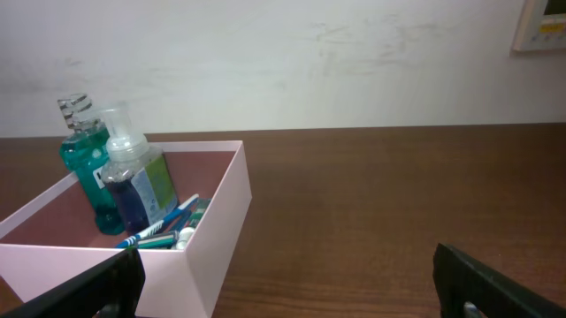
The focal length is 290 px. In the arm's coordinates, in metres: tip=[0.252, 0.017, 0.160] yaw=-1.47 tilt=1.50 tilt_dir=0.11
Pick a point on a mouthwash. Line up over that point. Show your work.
Mouthwash: pixel (83, 153)
Going straight down, the gripper lands: below the picture
Offset right in the picture ≈ -0.227 m
Offset up in the picture ≈ 0.214 m
Picture right, in the arm's axes = (cos(yaw), sin(yaw)) = (cos(-1.47), sin(-1.47)) = (0.101, -0.995)
Picture up, in the arm's axes = (-sin(yaw), cos(yaw)) = (0.995, 0.101)
Move = offset right × picture right + offset up × picture up = -0.227 × (0.101, -0.995) + 0.214 × (0.995, 0.101) = (0.190, 0.247) m
New position = tip + move = (0.252, 0.017) + (0.190, 0.247) = (0.442, 0.264) m
Distance to move = √(0.190² + 0.247²) = 0.312 m
Lined up before moving (within 0.02 m)? 0.312 ≥ 0.02, so no
